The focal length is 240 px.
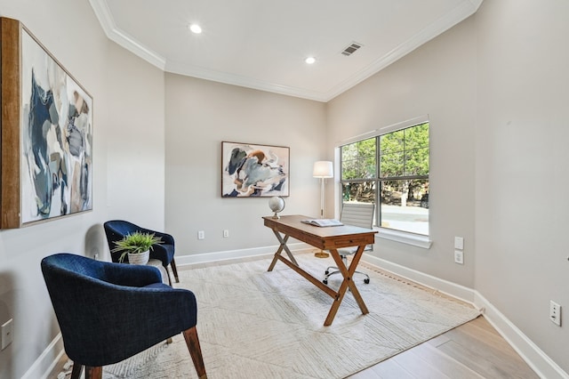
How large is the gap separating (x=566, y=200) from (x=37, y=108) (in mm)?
3039

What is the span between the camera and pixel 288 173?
4215 mm

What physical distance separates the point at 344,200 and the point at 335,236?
2422 mm

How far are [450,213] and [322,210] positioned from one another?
2304mm

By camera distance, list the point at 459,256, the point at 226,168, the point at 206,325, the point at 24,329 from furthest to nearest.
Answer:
the point at 226,168 > the point at 459,256 > the point at 206,325 > the point at 24,329

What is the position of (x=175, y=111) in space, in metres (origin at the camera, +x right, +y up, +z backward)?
(-1.59, 1.14, -3.44)

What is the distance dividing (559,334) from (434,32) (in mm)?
2881

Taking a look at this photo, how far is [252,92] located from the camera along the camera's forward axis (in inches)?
156

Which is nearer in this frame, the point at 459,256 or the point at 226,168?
the point at 459,256

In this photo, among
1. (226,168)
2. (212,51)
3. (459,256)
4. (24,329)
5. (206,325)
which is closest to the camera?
(24,329)

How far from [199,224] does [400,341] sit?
114 inches

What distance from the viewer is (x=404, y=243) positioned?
3.03 m

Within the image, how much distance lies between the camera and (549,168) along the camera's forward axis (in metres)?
1.47

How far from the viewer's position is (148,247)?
2176mm

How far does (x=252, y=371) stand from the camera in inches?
58.2

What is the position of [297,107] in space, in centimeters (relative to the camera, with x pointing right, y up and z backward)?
(24, 152, -435)

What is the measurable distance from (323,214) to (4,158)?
13.4 ft

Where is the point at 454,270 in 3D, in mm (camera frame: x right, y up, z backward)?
(1806, -853, -2494)

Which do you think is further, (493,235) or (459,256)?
(459,256)

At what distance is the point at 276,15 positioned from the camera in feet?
7.96

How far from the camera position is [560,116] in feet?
4.56

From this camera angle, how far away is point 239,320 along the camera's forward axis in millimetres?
2047

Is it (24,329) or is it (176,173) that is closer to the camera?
(24,329)
